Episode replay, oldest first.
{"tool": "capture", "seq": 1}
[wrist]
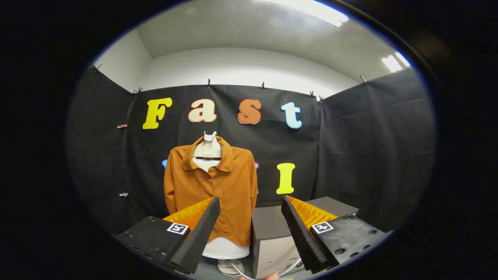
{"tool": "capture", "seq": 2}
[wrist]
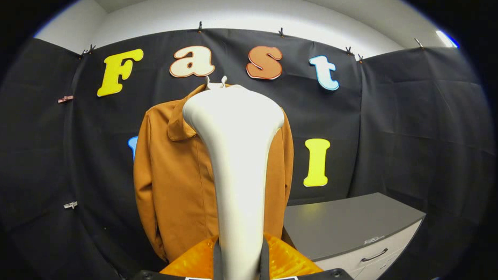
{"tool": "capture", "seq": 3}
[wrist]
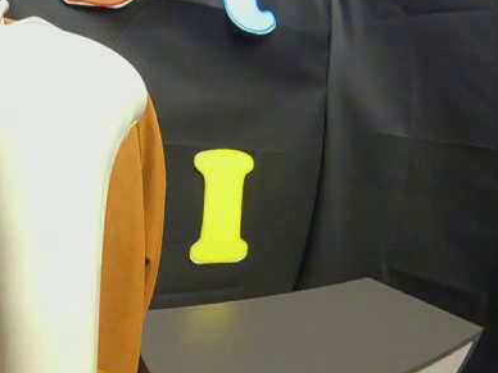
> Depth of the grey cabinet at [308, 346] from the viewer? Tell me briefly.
21.1 inches, roughly.
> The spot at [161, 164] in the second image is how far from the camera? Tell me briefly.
About 15.7 inches from the camera.
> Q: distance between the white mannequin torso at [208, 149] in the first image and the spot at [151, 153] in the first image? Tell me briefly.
Close to 25.4 inches.
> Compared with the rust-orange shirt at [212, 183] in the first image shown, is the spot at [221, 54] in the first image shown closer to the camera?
no
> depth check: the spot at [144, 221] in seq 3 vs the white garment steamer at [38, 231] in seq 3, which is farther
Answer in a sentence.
The spot at [144, 221] in seq 3, it's more distant.
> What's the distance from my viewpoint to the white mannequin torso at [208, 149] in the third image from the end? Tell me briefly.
Estimated at 21.6 inches.
